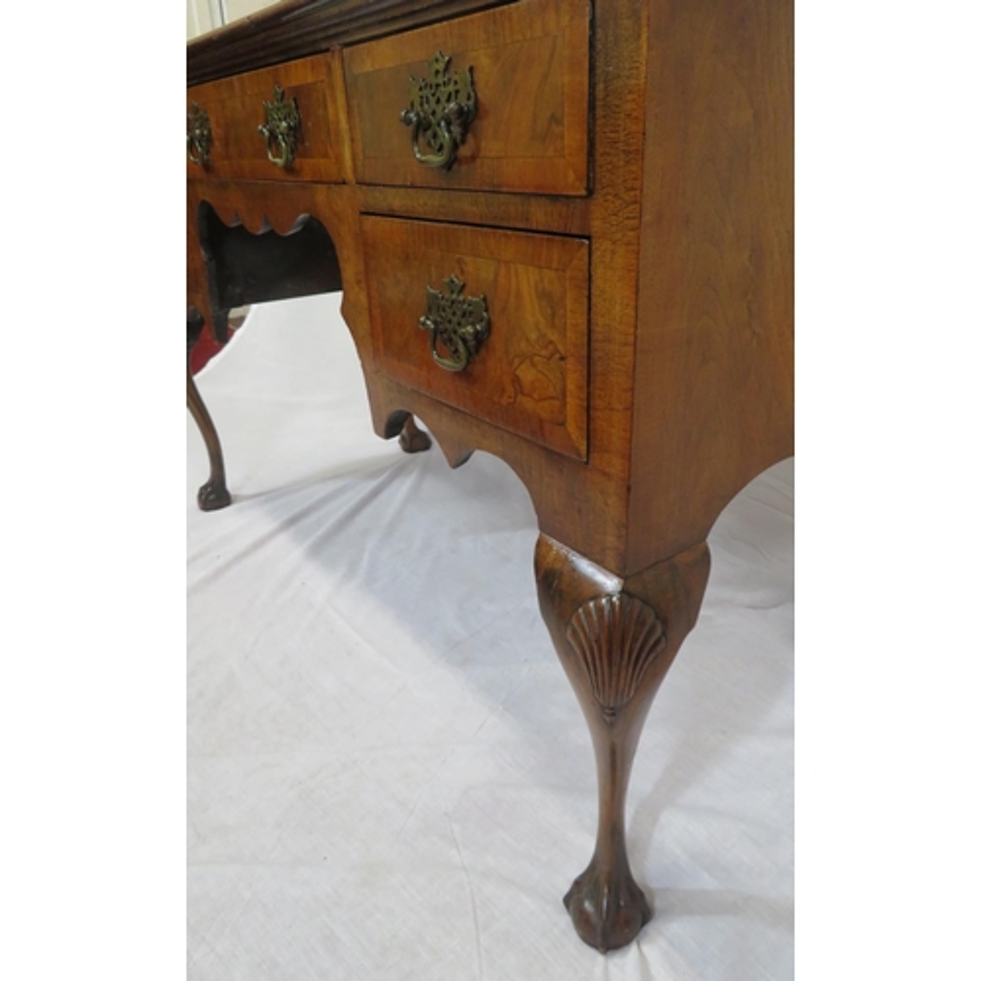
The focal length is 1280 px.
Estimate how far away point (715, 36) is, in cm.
92.9
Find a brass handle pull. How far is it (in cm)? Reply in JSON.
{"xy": [440, 112], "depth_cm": 104.1}
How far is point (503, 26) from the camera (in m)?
0.966
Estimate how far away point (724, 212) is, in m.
0.992
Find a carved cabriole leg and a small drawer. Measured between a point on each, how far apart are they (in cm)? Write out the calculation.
Carved cabriole leg: pixel (615, 701), depth ≈ 108.8 cm
Small drawer: pixel (485, 322), depth ≈ 108.4 cm
Gap across the image ≈ 34.0 cm
Depth gap = 108.8 - 108.4 = 0.4 cm
Total distance = √(gap across the image² + depth gap²) = √(34.0² + 0.4²) = 34.0 cm
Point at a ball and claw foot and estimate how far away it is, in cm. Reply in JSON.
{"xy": [607, 909], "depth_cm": 117.6}
